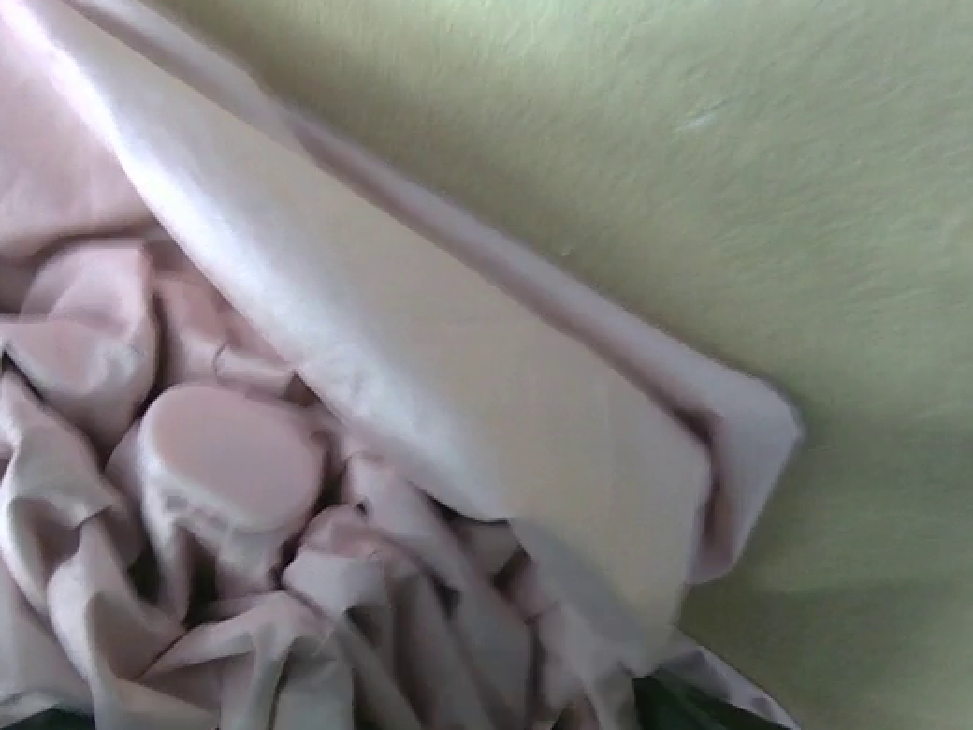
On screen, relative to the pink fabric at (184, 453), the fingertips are lower.
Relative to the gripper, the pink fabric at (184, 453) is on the left.
